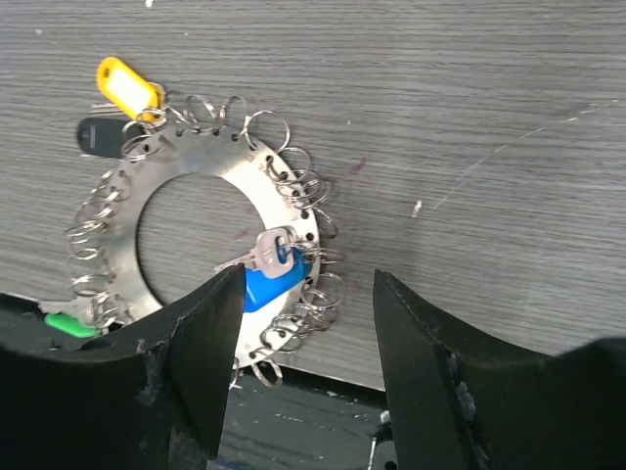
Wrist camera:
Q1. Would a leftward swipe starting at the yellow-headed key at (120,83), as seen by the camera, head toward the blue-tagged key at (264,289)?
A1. No.

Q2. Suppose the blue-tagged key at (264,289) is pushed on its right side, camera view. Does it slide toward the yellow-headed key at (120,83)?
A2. Yes.

